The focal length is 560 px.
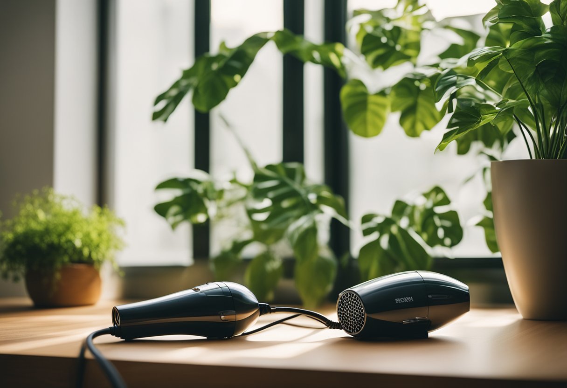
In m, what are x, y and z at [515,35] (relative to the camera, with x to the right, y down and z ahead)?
(0.36, -0.24, 0.85)

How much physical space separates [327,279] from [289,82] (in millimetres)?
614

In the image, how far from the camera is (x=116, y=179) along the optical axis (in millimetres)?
1784

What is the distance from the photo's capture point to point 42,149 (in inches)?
64.5

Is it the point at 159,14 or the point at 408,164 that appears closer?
the point at 408,164

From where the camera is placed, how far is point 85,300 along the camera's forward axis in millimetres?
1458

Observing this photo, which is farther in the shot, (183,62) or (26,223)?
(183,62)

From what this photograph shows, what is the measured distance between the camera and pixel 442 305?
0.78 meters

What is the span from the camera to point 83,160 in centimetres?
172

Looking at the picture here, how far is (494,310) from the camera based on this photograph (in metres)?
1.22

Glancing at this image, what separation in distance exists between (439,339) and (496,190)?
13.0 inches

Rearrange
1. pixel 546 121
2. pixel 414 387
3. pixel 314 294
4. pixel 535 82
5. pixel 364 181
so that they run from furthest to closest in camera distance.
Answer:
1. pixel 364 181
2. pixel 314 294
3. pixel 546 121
4. pixel 535 82
5. pixel 414 387

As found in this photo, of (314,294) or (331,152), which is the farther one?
(331,152)

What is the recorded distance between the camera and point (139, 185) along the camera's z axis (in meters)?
1.78

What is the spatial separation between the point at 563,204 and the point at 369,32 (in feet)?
1.84

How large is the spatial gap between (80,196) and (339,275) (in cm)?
83

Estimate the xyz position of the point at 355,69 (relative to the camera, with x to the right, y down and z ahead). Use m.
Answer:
(0.19, -0.33, 1.49)

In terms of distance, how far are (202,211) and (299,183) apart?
275 mm

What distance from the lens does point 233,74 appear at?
4.20 ft

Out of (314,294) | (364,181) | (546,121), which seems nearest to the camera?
(546,121)

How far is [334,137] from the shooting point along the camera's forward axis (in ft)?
5.14

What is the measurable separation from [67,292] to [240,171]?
1.90ft

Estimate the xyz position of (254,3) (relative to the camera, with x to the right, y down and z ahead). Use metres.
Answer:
(-0.09, -0.58, 1.70)
